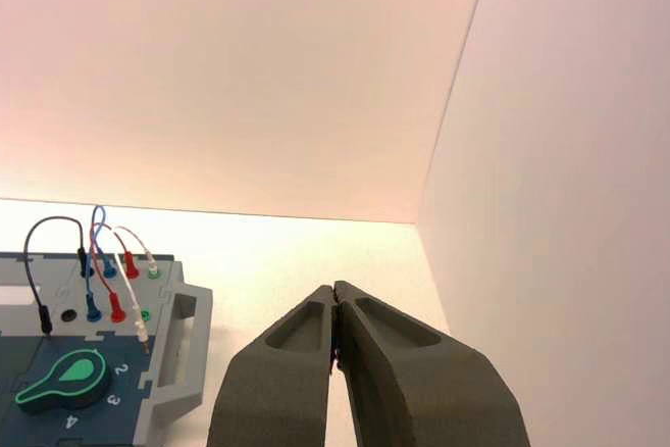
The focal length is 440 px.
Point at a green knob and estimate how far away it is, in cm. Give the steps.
Location: (72, 385)
Edges: (50, 368), (83, 407)
Apparent span = √((83 - 50)² + (407 - 368)²) = 51 px
Real span ≈ 4.1 cm
Distance = focal length × real span / apparent span = 440 × 4.1 / 51 = 35.4 cm
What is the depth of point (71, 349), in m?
0.382
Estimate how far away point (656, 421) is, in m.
0.265
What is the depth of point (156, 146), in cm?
61.3
